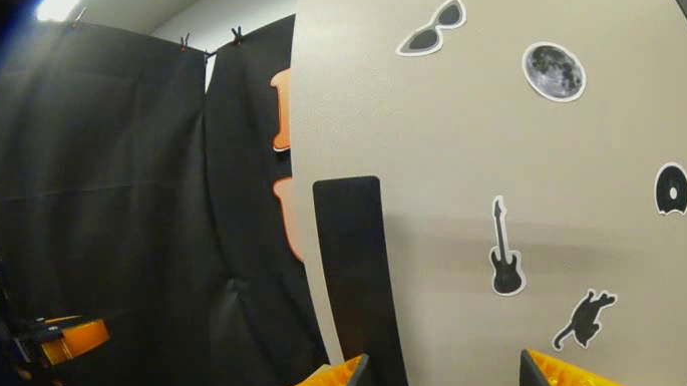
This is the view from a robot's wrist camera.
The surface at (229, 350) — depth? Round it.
27 inches
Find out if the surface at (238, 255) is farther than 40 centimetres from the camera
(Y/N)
Y
